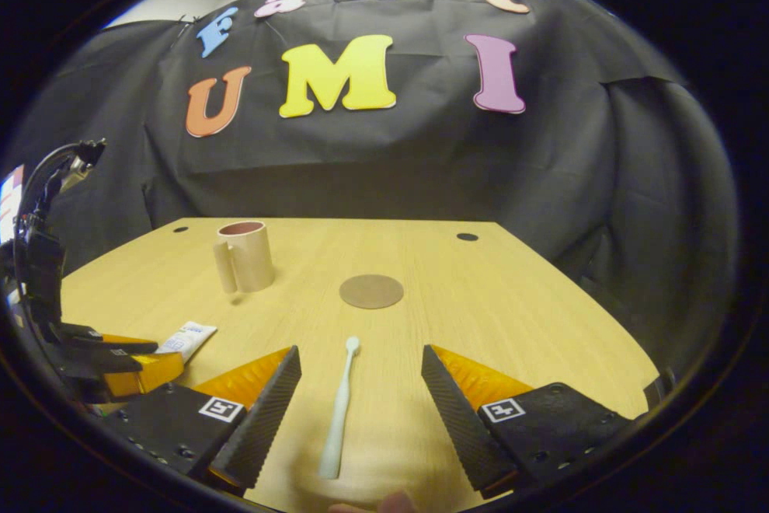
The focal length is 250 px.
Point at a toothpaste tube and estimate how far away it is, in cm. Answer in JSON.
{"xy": [189, 336], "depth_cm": 21.5}
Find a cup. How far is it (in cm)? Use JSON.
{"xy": [245, 256], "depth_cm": 31.5}
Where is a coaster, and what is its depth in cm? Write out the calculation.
Pixel: (371, 291)
Edges: (339, 291), (403, 291)
Span in pixels = 403 - 339 = 64 px
True span ≈ 9.1 cm
Depth = focal length * true span / span in pixels = 250 * 9.1 / 64 = 35.5 cm
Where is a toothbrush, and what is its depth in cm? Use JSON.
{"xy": [340, 412], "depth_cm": 15.3}
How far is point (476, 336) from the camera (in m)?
0.246
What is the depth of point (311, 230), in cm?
63.6
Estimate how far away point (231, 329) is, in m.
0.252
